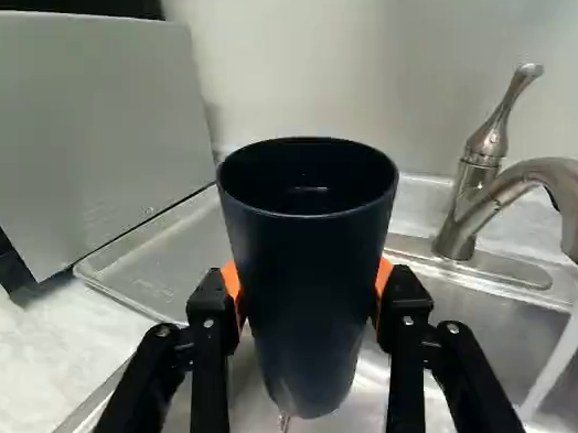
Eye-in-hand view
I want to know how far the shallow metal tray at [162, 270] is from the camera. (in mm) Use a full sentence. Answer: From the lens, the shallow metal tray at [162, 270] is about 406 mm away.
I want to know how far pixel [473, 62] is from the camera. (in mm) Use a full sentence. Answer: From the lens, pixel [473, 62] is about 353 mm away.
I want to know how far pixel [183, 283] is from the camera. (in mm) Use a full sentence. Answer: From the lens, pixel [183, 283] is about 379 mm away.
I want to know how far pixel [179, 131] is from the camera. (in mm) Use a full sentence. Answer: From the lens, pixel [179, 131] is about 481 mm away.
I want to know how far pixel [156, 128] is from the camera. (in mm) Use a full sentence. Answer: From the lens, pixel [156, 128] is about 440 mm away.
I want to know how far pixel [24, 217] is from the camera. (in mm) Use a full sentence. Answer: From the lens, pixel [24, 217] is about 321 mm away.
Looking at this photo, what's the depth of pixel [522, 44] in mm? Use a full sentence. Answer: The distance between the camera and pixel [522, 44] comes out to 321 mm.
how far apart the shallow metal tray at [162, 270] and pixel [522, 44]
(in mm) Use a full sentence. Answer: Going straight from the shallow metal tray at [162, 270] to pixel [522, 44] covers 594 mm.
